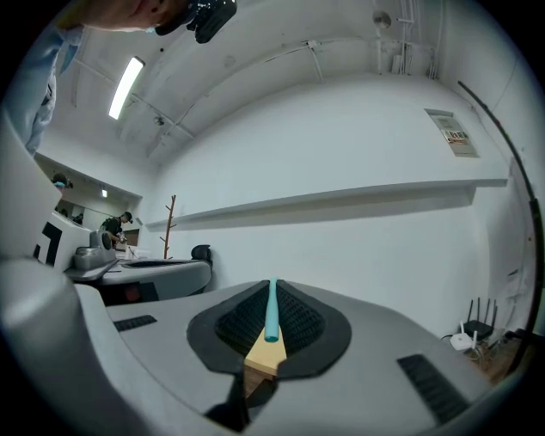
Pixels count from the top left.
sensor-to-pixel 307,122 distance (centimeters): 102
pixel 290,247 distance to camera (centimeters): 97
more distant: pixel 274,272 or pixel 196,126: pixel 196,126
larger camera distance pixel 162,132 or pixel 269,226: pixel 162,132
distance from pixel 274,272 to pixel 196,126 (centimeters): 270
